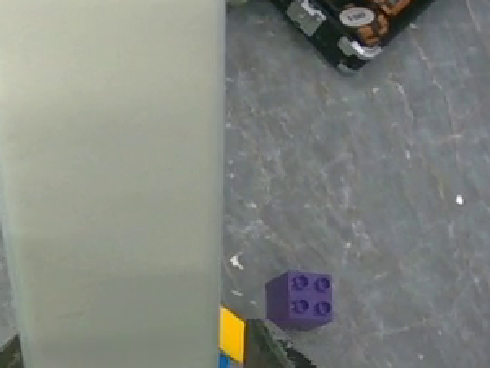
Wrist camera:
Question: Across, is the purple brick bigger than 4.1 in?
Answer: No

